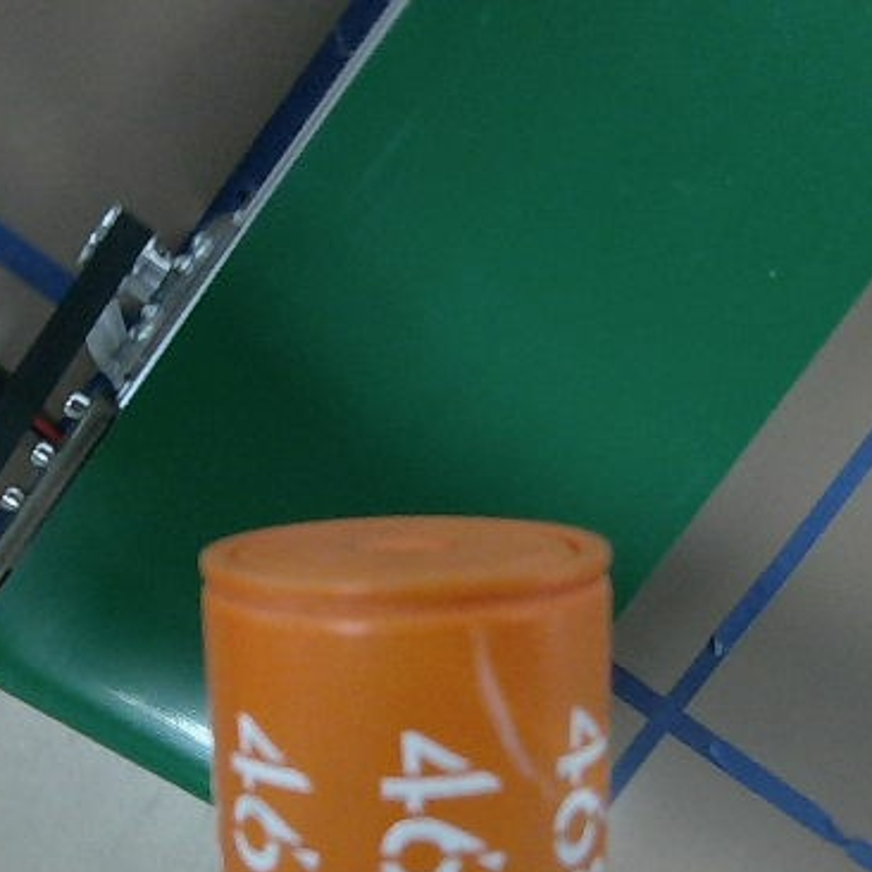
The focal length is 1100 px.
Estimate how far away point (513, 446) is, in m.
0.286
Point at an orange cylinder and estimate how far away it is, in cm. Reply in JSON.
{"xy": [403, 813], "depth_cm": 11.2}
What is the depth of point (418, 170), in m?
0.265
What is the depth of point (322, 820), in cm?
11.5
